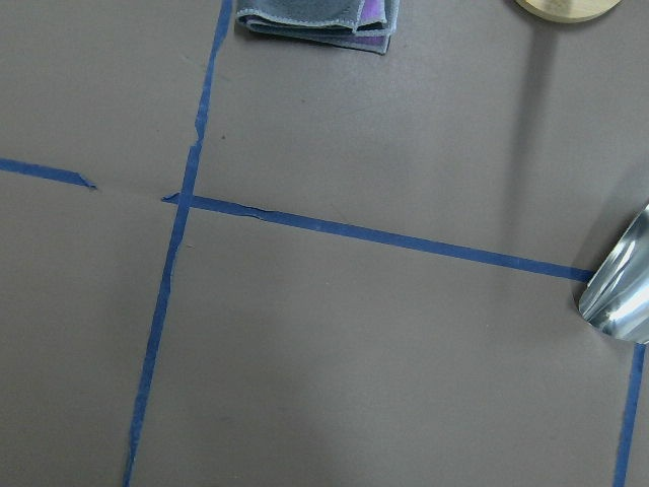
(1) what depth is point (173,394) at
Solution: I'd say 38.4 cm.
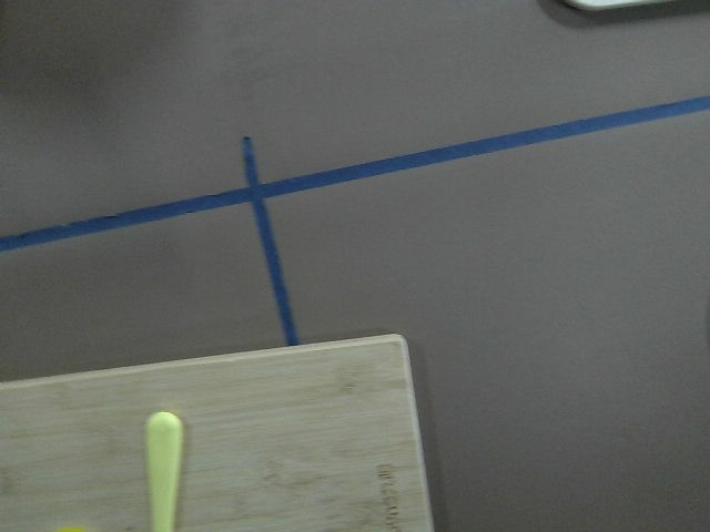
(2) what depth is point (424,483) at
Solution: I'd say 36.0 cm.
